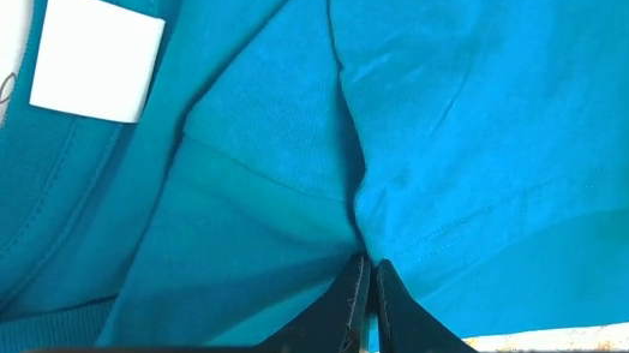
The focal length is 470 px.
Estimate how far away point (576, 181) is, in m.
0.206
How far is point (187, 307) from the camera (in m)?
0.143
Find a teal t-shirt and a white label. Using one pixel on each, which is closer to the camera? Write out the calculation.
Teal t-shirt: at (454, 101), depth ≈ 15.5 cm
White label: at (100, 45), depth ≈ 10.3 cm
Compare the depths: 10.3 < 15.5
Closer: white label
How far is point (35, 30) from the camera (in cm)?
9.8
